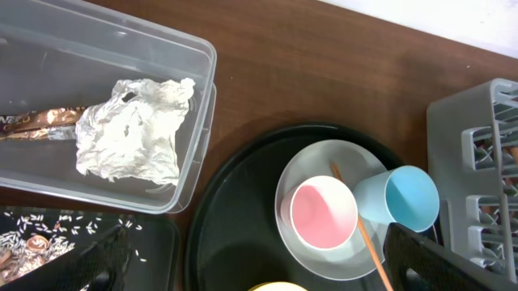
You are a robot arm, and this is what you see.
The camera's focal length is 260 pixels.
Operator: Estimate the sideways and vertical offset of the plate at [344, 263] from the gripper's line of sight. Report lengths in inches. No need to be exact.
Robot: right: 5 and down: 9
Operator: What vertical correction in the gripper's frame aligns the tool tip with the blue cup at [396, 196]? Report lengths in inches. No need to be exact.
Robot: down: 5
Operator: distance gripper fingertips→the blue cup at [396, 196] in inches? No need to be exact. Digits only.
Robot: 12
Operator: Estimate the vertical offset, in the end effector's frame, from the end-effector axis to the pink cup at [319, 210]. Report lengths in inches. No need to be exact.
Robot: down: 5
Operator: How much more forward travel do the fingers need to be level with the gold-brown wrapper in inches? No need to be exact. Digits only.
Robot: 8
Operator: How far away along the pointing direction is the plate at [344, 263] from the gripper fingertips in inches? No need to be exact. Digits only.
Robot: 7
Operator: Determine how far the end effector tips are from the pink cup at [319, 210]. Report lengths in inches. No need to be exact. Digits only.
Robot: 8
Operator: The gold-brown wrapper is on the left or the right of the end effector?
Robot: left
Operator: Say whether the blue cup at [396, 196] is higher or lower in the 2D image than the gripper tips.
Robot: higher
